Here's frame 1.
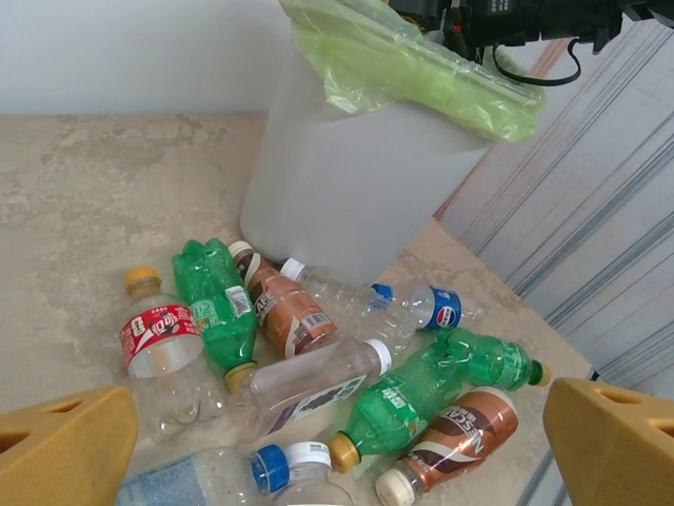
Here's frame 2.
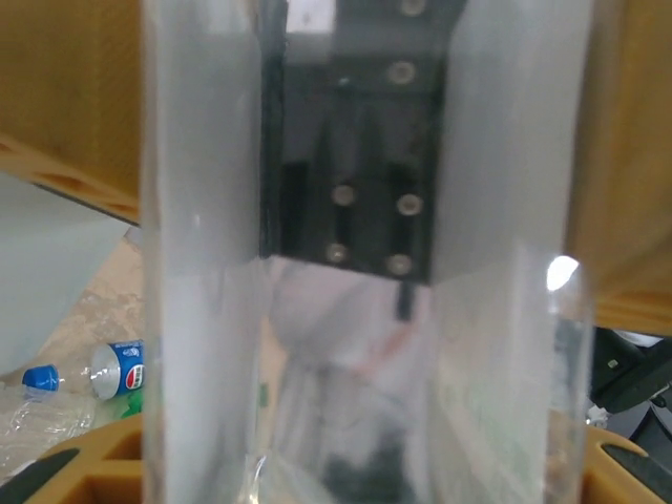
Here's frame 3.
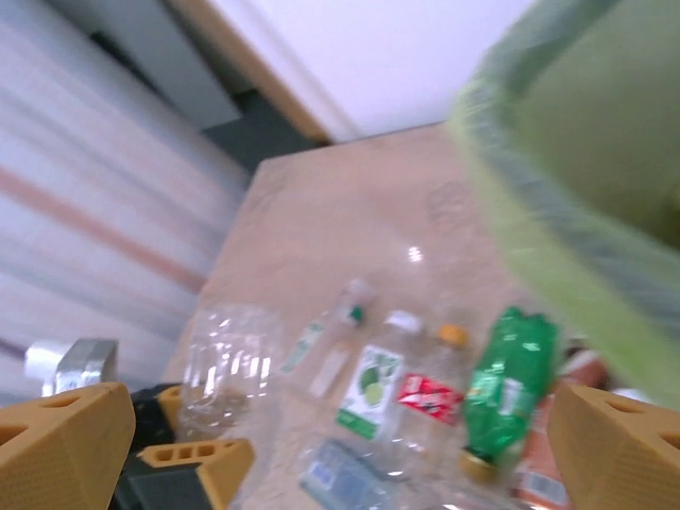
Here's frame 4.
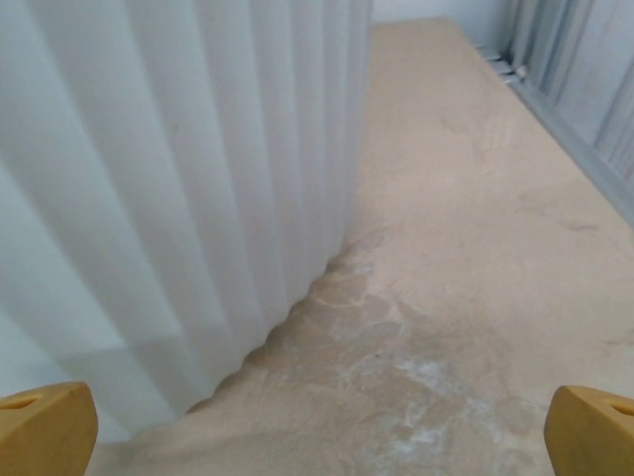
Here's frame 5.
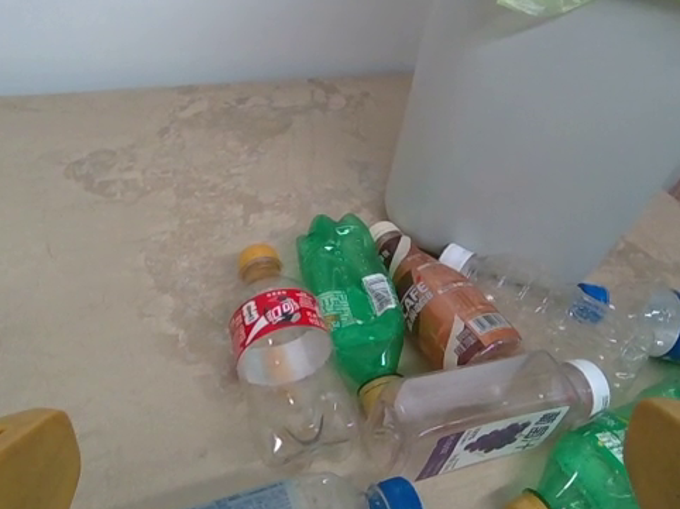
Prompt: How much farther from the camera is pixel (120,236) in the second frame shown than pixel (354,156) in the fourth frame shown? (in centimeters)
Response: 11.7 centimeters

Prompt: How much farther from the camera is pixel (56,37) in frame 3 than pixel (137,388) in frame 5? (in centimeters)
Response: 33.2 centimeters

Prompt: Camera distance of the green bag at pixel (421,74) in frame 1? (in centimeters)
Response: Around 31.3 centimeters

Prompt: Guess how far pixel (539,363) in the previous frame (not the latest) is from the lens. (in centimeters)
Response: Around 22.2 centimeters

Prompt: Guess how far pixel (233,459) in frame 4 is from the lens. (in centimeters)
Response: Around 20.1 centimeters

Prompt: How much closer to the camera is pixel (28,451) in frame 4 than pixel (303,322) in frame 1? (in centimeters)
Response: 31.4 centimeters

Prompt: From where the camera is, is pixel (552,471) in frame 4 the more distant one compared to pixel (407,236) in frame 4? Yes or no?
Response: No

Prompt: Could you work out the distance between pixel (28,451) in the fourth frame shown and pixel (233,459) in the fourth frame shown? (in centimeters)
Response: Around 14.2 centimeters

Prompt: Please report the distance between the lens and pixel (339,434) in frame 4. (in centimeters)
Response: Around 20.5 centimeters

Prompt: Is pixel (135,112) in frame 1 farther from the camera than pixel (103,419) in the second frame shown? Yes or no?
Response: Yes

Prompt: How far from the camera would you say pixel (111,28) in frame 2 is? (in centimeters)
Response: Around 5.3 centimeters

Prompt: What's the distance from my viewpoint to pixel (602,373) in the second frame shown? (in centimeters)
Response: Around 36.5 centimeters

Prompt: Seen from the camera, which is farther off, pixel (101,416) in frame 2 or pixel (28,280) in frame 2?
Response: Pixel (101,416) in frame 2

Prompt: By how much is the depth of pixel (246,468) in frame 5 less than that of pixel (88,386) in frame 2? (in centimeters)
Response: 8.0 centimeters

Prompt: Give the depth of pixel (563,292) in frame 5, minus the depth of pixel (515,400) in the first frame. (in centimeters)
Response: -9.6 centimeters

